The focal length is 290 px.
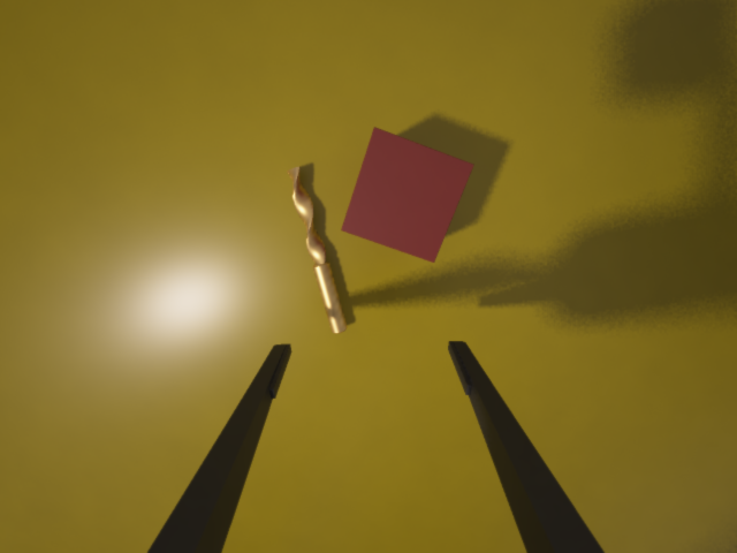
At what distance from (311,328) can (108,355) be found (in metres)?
0.132

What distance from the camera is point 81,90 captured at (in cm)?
15.0

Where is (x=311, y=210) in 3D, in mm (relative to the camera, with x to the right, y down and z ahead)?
(-31, -36, 156)

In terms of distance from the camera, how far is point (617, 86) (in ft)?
0.482

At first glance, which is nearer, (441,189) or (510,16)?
(441,189)

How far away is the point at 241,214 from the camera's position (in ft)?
0.537

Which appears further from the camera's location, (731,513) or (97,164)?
(731,513)

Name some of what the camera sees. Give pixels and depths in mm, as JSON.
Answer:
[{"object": "block", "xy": [405, 195], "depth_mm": 119}]

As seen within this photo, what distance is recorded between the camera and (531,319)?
177mm

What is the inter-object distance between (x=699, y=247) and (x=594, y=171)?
0.257 ft

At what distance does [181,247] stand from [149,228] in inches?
0.79

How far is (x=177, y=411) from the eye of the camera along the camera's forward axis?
194mm

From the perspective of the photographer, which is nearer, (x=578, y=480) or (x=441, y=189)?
(x=441, y=189)

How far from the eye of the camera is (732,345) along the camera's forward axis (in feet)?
0.588

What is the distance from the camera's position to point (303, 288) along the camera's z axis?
0.173 metres

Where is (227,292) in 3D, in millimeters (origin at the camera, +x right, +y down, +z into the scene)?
(-85, 9, 174)

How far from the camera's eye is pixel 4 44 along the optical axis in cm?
14.5

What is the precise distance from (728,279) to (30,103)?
1.306 feet
